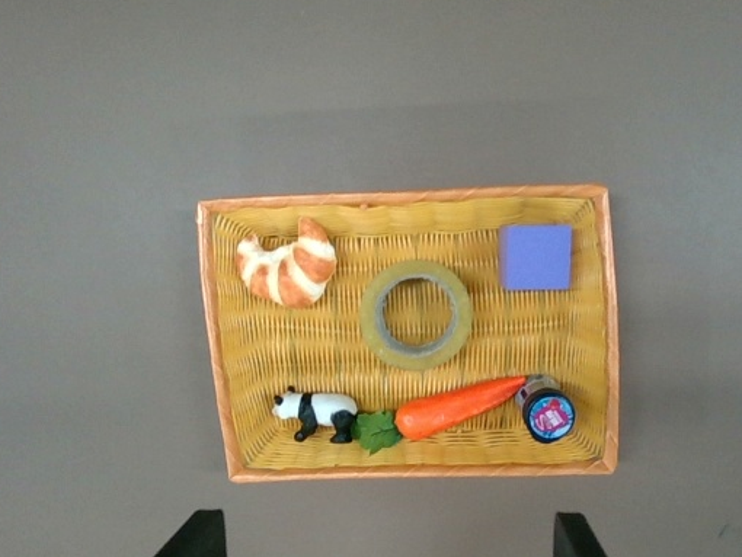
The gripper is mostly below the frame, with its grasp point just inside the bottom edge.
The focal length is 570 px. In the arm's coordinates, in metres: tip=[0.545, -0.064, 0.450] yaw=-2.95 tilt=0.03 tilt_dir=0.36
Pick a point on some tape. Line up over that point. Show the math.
Tape: pixel (409, 357)
Where the gripper would land: (427, 357)
Gap right in the picture ≈ -0.018 m
Gap up in the picture ≈ 0.000 m
Picture right, in the arm's axes = (cos(yaw), sin(yaw)) = (cos(-2.95), sin(-2.95)) = (-0.982, -0.190)
Picture up, in the arm's axes = (-sin(yaw), cos(yaw)) = (0.190, -0.982)
Move = gap right × picture right + gap up × picture up = -0.018 × (-0.982, -0.190) + 0.000 × (0.190, -0.982) = (0.018, 0.003) m
Goal = tip + move = (0.545, -0.064) + (0.018, 0.003) = (0.563, -0.061) m
Length of the move = √(0.018² + 0.003²) = 0.018 m
Lined up already (within 0.02 m)? 0.018 < 0.02, so yes
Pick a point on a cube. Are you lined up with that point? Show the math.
Cube: pixel (534, 253)
Where the gripper would land: (427, 357)
Gap right in the picture ≈ 0.103 m
Gap up in the picture ≈ 0.100 m
Picture right, in the arm's axes = (cos(yaw), sin(yaw)) = (cos(-2.95), sin(-2.95)) = (-0.982, -0.190)
Picture up, in the arm's axes = (-sin(yaw), cos(yaw)) = (0.190, -0.982)
Move = gap right × picture right + gap up × picture up = 0.103 × (-0.982, -0.190) + 0.100 × (0.190, -0.982) = (-0.082, -0.118) m
Goal = tip + move = (0.545, -0.064) + (-0.082, -0.118) = (0.463, -0.182) m
Length of the move = √((-0.082)² + (-0.118)²) = 0.144 m
Lined up (within 0.02 m)? 0.144 ≥ 0.02, so no
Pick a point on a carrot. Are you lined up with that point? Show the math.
Carrot: pixel (422, 418)
Where the gripper would land: (427, 357)
Gap right in the picture ≈ -0.008 m
Gap up in the picture ≈ -0.066 m
Picture right, in the arm's axes = (cos(yaw), sin(yaw)) = (cos(-2.95), sin(-2.95)) = (-0.982, -0.190)
Picture up, in the arm's axes = (-sin(yaw), cos(yaw)) = (0.190, -0.982)
Move = gap right × picture right + gap up × picture up = -0.008 × (-0.982, -0.190) + (-0.066) × (0.190, -0.982) = (-0.005, 0.066) m
Goal = tip + move = (0.545, -0.064) + (-0.005, 0.066) = (0.540, 0.002) m
Length of the move = √((-0.005)² + 0.066²) = 0.066 m
Lined up (within 0.02 m)? 0.066 ≥ 0.02, so no
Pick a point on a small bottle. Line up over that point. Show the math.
Small bottle: pixel (547, 410)
Where the gripper would land: (427, 357)
Gap right in the picture ≈ 0.113 m
Gap up in the picture ≈ -0.047 m
Picture right, in the arm's axes = (cos(yaw), sin(yaw)) = (cos(-2.95), sin(-2.95)) = (-0.982, -0.190)
Picture up, in the arm's axes = (-sin(yaw), cos(yaw)) = (0.190, -0.982)
Move = gap right × picture right + gap up × picture up = 0.113 × (-0.982, -0.190) + (-0.047) × (0.190, -0.982) = (-0.120, 0.025) m
Goal = tip + move = (0.545, -0.064) + (-0.120, 0.025) = (0.425, -0.039) m
Length of the move = √((-0.120)² + 0.025²) = 0.123 m
Lined up already (within 0.02 m)? 0.123 ≥ 0.02, so no
